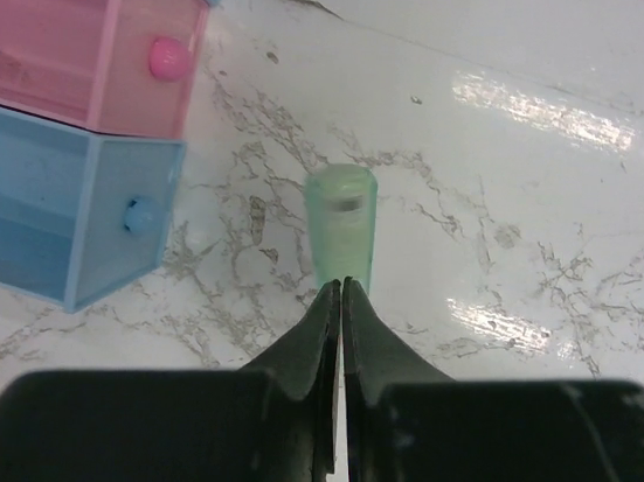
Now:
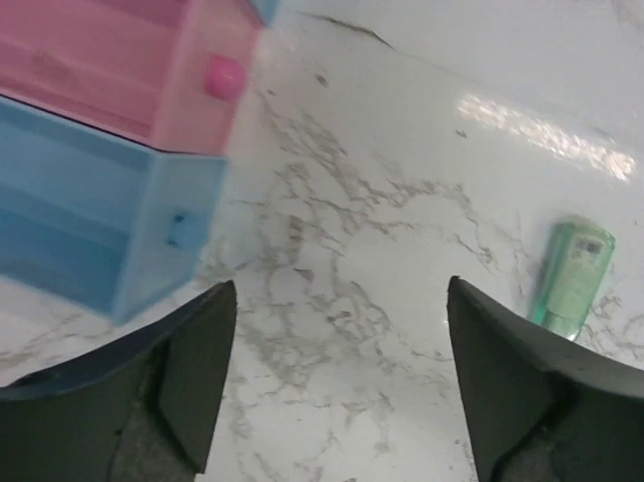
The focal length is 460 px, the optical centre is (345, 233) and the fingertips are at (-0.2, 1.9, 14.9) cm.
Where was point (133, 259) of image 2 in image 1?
[80, 245]
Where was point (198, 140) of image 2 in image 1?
[146, 124]
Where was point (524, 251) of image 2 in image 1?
[489, 217]
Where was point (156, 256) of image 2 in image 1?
[108, 242]
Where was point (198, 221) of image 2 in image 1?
[154, 205]
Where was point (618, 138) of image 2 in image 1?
[578, 94]
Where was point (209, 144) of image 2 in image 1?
[162, 128]
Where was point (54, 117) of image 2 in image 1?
[2, 109]
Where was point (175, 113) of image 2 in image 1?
[114, 95]
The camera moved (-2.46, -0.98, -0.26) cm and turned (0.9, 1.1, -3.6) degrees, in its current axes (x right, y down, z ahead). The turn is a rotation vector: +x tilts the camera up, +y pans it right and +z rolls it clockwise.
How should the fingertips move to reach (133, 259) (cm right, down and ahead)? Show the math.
Match in image 1: (80, 245)
Lens distortion: small
Without the rotation = (80, 245) rotated by (-0.9, -1.1, 3.6) degrees = (68, 235)
Parallax in x = 68 - 133 = -65 px
Pixels from centre = 68 - 345 = -277 px
Depth = (focal length · move right - pixels from centre · move ahead) / parallax = (460 · (-2.46) - (-277) · (-0.26)) / (-65) = (-1131.6 - 72.02) / (-65) = -1203.62 / (-65) = 18.5 cm
Right of the camera = (x - centre x) · depth / focal length = (133 - 345) · 18.5 / 460 = -8.5 cm
Down from the camera = (y - centre y) · depth / focal length = (259 - 233) · 18.5 / 460 = 1.0 cm
From the fingertips = (right, down, depth) - fingertips = (-8.5, 1.0, 18.5) - (-0.2, 1.9, 14.9) = (-8.3, -0.9, 3.6) cm
Would the fingertips close on that exact spot? no
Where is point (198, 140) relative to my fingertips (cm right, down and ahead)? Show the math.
Match in image 1: (146, 124)
Lens distortion: small
Without the rotation = (146, 124) rotated by (-0.9, -1.1, 3.6) degrees = (143, 118)
Parallax in x = 143 - 198 = -55 px
Pixels from centre = 143 - 345 = -202 px
Depth = (focal length · move right - pixels from centre · move ahead) / parallax = (460 · (-2.46) - (-202) · (-0.26)) / (-55) = (-1131.6 - 52.52) / (-55) = -1184.12 / (-55) = 21.5 cm
Right of the camera = (x - centre x) · depth / focal length = (198 - 345) · 21.5 / 460 = -6.9 cm
Down from the camera = (y - centre y) · depth / focal length = (140 - 233) · 21.5 / 460 = -4.3 cm
From the fingertips = (right, down, depth) - fingertips = (-6.9, -4.3, 21.5) - (-0.2, 1.9, 14.9) = (-6.7, -6.2, 6.6) cm
Would the fingertips close on that exact spot? no
